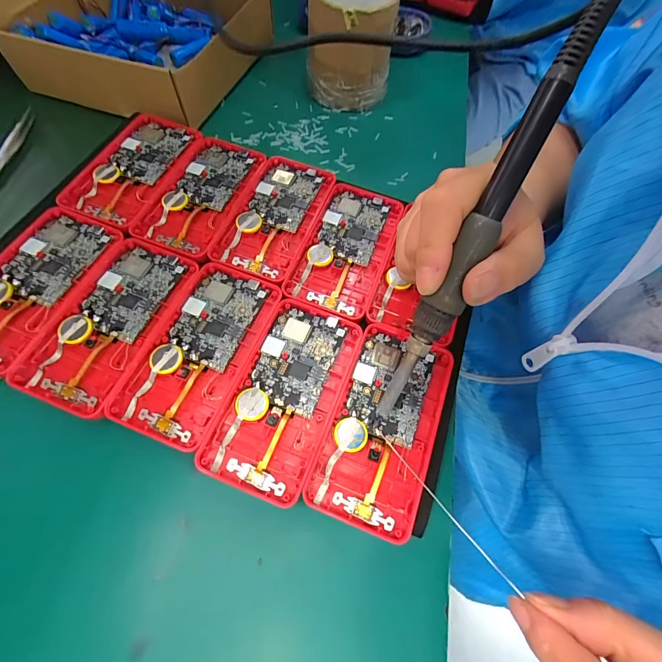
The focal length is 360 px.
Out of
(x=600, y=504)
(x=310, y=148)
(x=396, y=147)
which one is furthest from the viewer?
(x=396, y=147)

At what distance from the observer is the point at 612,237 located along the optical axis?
18.5cm

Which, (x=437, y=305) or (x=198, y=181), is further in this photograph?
(x=198, y=181)

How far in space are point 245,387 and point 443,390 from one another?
125 millimetres

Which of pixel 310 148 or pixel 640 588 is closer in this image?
pixel 640 588

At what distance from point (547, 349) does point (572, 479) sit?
0.078 metres

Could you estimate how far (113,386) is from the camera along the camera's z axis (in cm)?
21.3

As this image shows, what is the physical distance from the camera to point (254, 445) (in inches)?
8.26

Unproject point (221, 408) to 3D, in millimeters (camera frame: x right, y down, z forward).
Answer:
(-65, 46, 211)

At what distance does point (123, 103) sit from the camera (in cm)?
33.6

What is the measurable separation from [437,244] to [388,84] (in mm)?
306

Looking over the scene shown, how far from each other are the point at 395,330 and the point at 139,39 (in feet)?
1.447

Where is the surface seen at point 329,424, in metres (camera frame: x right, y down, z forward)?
(-0.001, 0.056, 0.214)

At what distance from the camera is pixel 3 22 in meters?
0.333

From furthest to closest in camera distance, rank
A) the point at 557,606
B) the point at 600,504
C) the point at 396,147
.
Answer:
the point at 396,147 → the point at 600,504 → the point at 557,606

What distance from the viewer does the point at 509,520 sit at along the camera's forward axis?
0.258 metres

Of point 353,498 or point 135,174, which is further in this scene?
point 135,174

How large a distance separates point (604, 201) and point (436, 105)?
281 millimetres

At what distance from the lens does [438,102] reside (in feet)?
1.296

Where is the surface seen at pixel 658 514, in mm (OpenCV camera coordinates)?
(154, 87, 168)

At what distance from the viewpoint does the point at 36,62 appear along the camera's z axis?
0.324 m

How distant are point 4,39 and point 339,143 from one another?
1.048 feet

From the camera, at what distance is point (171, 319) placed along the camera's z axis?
0.775 ft
